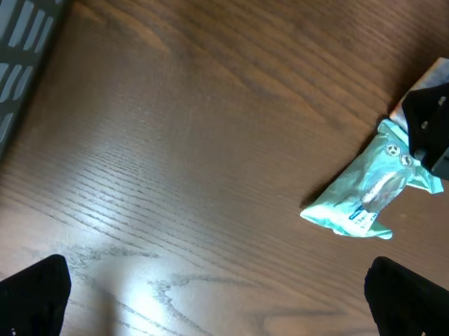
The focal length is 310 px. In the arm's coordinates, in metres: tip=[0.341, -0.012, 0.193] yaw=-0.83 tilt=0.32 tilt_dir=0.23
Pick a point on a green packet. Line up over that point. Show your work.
Green packet: pixel (385, 169)
Where the gripper would land: (180, 161)
Error right in the image ~ 0.183 m
Error up in the image ~ -0.004 m
Image right, in the arm's axes = (cos(yaw), sin(yaw)) = (cos(-0.83), sin(-0.83)) = (0.675, -0.738)
Image up, in the arm's axes = (-sin(yaw), cos(yaw)) = (0.738, 0.675)
Move = error right * image right + error up * image up = 0.183 * (0.675, -0.738) + (-0.004) * (0.738, 0.675) = (0.121, -0.138) m
New position = tip + move = (0.341, -0.012) + (0.121, -0.138) = (0.462, -0.150) m
Length of the move = sqrt(0.121**2 + (-0.138)**2) = 0.184 m
Lined up before the move (within 0.02 m)? 0.184 >= 0.02, so no
